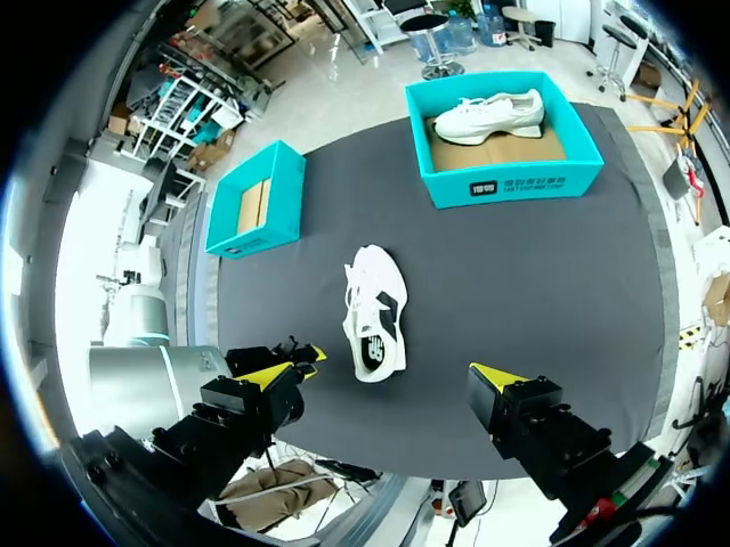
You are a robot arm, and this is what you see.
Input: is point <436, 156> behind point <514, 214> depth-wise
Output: Yes
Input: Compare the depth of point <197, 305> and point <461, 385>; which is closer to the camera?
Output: Point <461, 385>
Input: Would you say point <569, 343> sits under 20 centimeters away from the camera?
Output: No
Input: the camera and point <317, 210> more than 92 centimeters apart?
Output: No
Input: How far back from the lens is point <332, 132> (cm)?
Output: 176.2 centimeters
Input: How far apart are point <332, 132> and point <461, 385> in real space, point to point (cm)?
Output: 208.1 centimeters
